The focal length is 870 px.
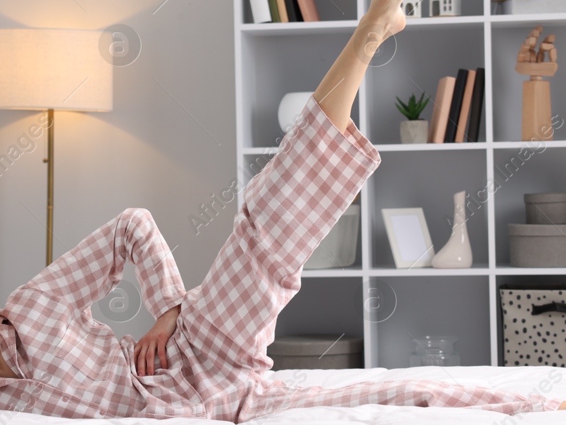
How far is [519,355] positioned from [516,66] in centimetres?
86

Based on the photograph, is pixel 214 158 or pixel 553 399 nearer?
pixel 553 399

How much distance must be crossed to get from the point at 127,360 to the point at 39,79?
132 cm

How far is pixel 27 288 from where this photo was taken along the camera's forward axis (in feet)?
5.36

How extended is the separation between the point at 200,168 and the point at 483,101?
3.17ft

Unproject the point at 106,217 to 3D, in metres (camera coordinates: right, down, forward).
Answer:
(-0.62, 0.02, 3.01)

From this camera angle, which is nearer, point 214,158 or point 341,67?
point 341,67

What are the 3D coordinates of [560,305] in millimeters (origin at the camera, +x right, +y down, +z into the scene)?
(812, 270, 2589)

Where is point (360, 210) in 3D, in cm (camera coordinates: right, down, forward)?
(25, -1, 277)

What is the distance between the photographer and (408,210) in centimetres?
277

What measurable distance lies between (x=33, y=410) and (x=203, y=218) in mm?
1490

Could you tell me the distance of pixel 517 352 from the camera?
8.62ft

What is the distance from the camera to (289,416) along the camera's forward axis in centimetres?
136

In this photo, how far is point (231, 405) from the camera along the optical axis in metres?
1.54

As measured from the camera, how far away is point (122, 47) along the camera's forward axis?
2976 millimetres

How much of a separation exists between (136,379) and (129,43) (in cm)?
167

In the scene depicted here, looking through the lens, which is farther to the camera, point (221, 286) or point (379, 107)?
point (379, 107)

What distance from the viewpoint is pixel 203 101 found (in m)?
2.96

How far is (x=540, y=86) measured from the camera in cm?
266

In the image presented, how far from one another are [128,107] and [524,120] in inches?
51.8

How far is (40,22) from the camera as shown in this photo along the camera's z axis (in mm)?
2993
